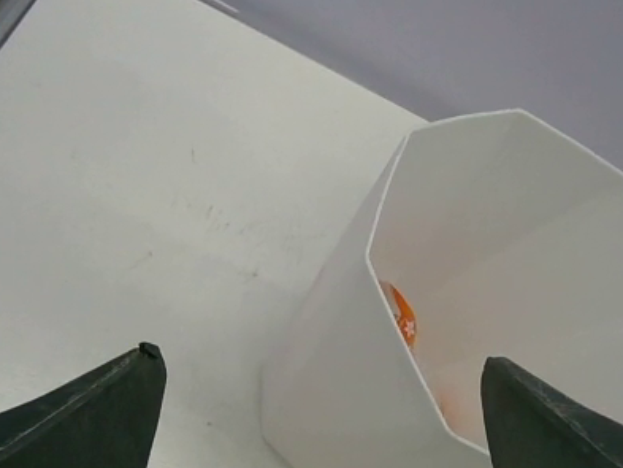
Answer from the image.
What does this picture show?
A close view from a gripper camera of a white, open-topped container with something orange inside it, standing on a scuffed white surface, with dark gripper fingers at the lower corners.
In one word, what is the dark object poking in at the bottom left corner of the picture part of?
Gripper
The bin at <535, 305> is how far from the camera (meters)? Just the number.
0.444
is the camera less than 2 metres away from pixel <568, 84>
Yes.
Does pixel <587, 48> sit beyond the 0.28 metres mark from the camera?
Yes.
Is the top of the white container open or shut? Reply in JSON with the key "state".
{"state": "open"}
Find the distance between pixel <614, 345> and the camera. [meters] Just the number.
0.387
